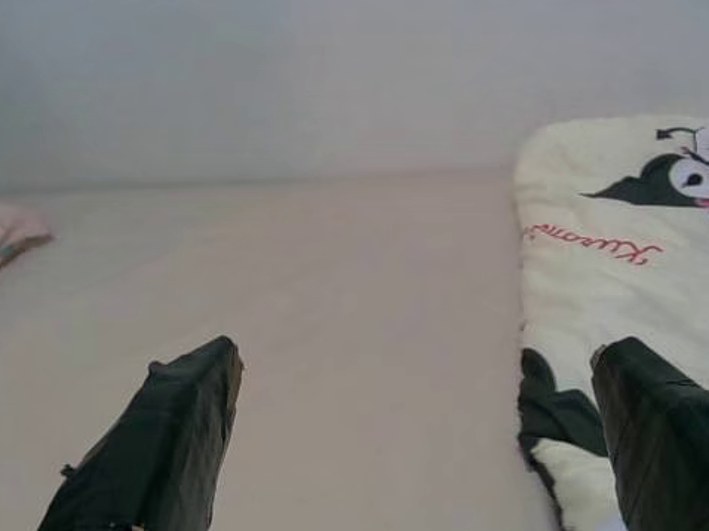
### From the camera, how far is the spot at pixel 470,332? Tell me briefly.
Approximately 65.4cm.

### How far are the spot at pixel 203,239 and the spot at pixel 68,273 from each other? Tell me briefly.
Just about 21.3cm.

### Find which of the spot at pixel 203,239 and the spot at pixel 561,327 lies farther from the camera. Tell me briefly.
Farther: the spot at pixel 203,239

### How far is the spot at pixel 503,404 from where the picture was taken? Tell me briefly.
Close to 56.2cm.

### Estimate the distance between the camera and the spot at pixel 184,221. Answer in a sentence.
The depth is 101.4cm.

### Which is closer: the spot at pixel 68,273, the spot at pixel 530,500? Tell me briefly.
Closer: the spot at pixel 530,500

